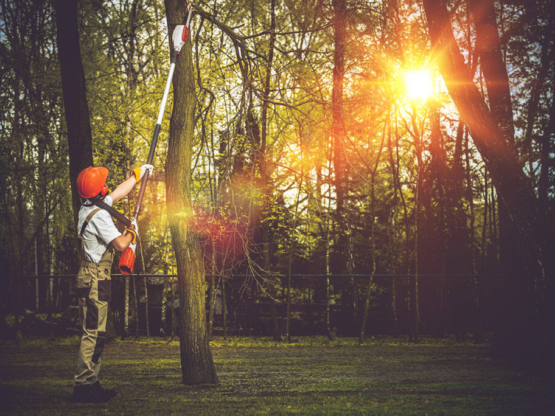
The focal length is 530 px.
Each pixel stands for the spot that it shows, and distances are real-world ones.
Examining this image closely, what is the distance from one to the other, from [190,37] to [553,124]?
1031cm

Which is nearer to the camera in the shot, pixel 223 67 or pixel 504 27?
pixel 223 67

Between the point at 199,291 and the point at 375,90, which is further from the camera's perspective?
the point at 375,90

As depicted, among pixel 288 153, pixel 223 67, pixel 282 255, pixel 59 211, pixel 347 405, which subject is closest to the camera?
pixel 347 405

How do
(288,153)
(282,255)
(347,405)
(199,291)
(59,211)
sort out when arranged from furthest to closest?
(59,211)
(282,255)
(288,153)
(199,291)
(347,405)

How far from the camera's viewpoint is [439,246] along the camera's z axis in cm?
1801

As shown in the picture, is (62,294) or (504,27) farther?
(62,294)

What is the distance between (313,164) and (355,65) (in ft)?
6.20

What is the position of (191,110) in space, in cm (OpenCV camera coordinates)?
(-107, -121, 660)

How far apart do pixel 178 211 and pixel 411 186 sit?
1570cm

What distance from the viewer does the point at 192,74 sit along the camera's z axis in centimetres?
669

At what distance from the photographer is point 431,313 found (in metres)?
17.1

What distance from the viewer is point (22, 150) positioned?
14.1 meters

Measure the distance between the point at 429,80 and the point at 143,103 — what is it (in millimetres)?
8763

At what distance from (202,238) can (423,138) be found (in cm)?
1030

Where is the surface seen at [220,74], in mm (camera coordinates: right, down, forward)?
(-1098, -2577, 10224)

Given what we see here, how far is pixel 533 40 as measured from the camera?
535 inches

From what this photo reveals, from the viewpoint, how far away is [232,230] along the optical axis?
7.11m

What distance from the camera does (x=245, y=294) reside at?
15.4 m

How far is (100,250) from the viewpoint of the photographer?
541cm

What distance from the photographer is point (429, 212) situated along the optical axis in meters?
18.0

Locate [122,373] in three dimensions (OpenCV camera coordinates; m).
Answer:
(-2.24, 2.40, 7.67)

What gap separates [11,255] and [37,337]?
2374 millimetres
